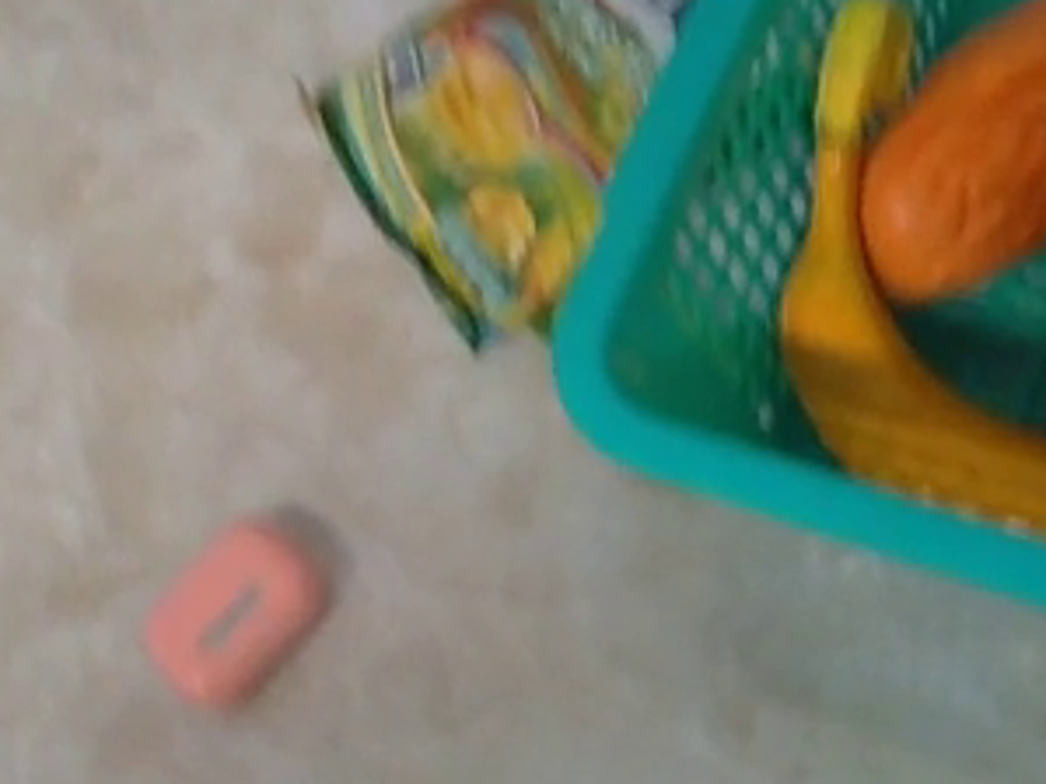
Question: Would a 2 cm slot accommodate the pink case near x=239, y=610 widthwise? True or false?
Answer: false

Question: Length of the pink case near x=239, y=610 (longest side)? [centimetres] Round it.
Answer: approximately 6 cm

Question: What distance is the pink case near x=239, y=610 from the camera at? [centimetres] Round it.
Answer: approximately 43 cm

